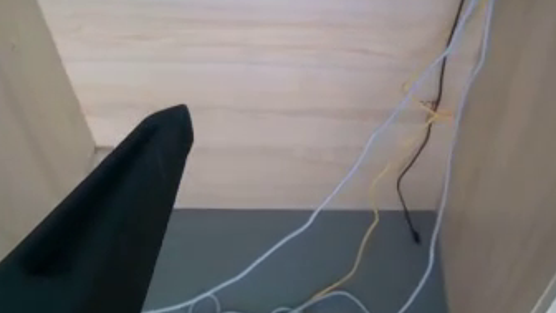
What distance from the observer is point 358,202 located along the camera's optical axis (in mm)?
1115

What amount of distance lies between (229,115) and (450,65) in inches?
15.28

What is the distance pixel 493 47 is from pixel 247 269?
617 millimetres

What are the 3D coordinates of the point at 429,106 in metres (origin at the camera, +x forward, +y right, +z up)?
(0.905, 0.258, 0.083)

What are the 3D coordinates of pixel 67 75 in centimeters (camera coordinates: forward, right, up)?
(92.9, -33.2, 13.0)

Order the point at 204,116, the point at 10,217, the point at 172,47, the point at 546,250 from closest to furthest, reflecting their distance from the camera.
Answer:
the point at 546,250
the point at 10,217
the point at 172,47
the point at 204,116

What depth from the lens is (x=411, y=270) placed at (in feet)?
3.41

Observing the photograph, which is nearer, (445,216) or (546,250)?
(546,250)

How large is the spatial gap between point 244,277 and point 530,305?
1.914 feet

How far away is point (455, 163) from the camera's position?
95.2 centimetres

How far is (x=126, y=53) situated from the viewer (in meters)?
0.89

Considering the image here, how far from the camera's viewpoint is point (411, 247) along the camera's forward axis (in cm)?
106.8

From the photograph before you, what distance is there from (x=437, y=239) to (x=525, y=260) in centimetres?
45.3

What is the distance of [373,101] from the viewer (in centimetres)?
92.2

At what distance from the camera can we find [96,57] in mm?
903

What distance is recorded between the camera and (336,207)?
3.712ft

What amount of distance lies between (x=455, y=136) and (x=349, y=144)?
0.19m

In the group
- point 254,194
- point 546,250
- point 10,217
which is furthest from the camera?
point 254,194

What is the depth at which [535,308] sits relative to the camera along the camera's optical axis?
0.59 meters

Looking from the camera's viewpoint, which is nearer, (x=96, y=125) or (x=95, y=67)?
(x=95, y=67)

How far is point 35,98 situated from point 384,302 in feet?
2.20

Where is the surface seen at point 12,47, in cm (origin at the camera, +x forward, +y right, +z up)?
(77.6, -34.5, 14.5)
